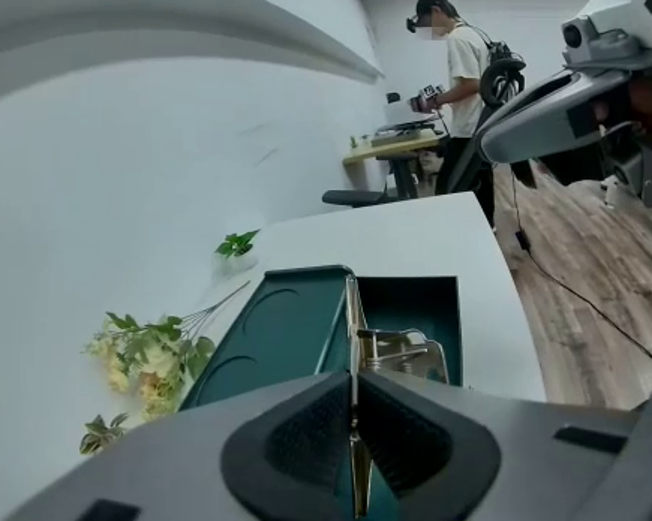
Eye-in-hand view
The camera is separated from pixel (143, 318) by 0.382 m.
Pixel (346, 249) is at a depth of 0.464 m.
Seen from the camera, pixel (505, 204) lies at a depth of 1.511 m.
Pixel (453, 268) has a depth from the camera of 0.309 m.
